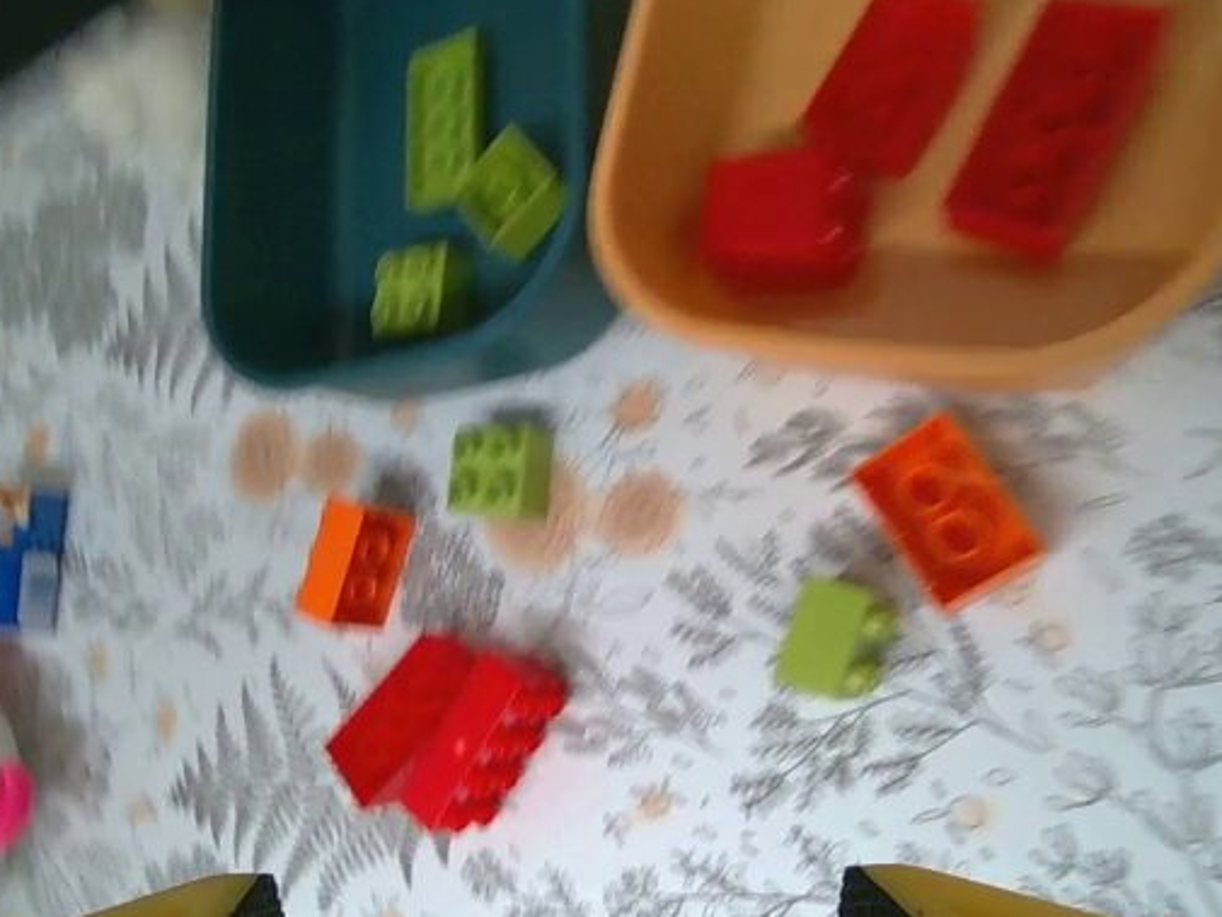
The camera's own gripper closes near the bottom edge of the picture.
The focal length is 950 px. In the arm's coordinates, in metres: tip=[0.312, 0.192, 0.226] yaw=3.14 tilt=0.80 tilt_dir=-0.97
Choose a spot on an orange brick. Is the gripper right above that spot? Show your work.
Orange brick: at (957, 523)
Spot straight below the gripper: (922, 790)
Error right in the picture ≈ 0.019 m
Error up in the picture ≈ 0.073 m
Picture right, in the arm's axes = (cos(yaw), sin(yaw)) = (cos(3.14), sin(3.14)) = (-1.000, 0.002)
Picture up, in the arm's axes = (-sin(yaw), cos(yaw)) = (-0.002, -1.000)
Move = error right * picture right + error up * picture up = 0.019 * (-1.000, 0.002) + 0.073 * (-0.002, -1.000) = (-0.019, -0.073) m
Goal = tip + move = (0.312, 0.192) + (-0.019, -0.073) = (0.293, 0.119) m
Distance to move = sqrt((-0.019)^2 + (-0.073)^2) = 0.075 m
Lined up (within 0.02 m)? 0.075 >= 0.02, so no
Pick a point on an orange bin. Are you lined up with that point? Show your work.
Orange bin: at (724, 59)
Spot straight below the gripper: (922, 790)
Error right in the picture ≈ -0.034 m
Error up in the picture ≈ 0.234 m
Picture right, in the arm's axes = (cos(yaw), sin(yaw)) = (cos(3.14), sin(3.14)) = (-1.000, 0.002)
Picture up, in the arm's axes = (-sin(yaw), cos(yaw)) = (-0.002, -1.000)
Move = error right * picture right + error up * picture up = -0.034 * (-1.000, 0.002) + 0.234 * (-0.002, -1.000) = (0.034, -0.234) m
Goal = tip + move = (0.312, 0.192) + (0.034, -0.234) = (0.346, -0.042) m
Distance to move = sqrt(0.034^2 + (-0.234)^2) = 0.236 m
Lined up (within 0.02 m)? 0.236 >= 0.02, so no
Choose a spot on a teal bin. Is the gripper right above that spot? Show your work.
Teal bin: at (310, 47)
Spot straight below the gripper: (922, 790)
Error right in the picture ≈ -0.206 m
Error up in the picture ≈ 0.304 m
Picture right, in the arm's axes = (cos(yaw), sin(yaw)) = (cos(3.14), sin(3.14)) = (-1.000, 0.002)
Picture up, in the arm's axes = (-sin(yaw), cos(yaw)) = (-0.002, -1.000)
Move = error right * picture right + error up * picture up = -0.206 * (-1.000, 0.002) + 0.304 * (-0.002, -1.000) = (0.205, -0.304) m
Goal = tip + move = (0.312, 0.192) + (0.205, -0.304) = (0.517, -0.112) m
Distance to move = sqrt(0.205^2 + (-0.304)^2) = 0.367 m
Lined up (within 0.02 m)? 0.367 >= 0.02, so no
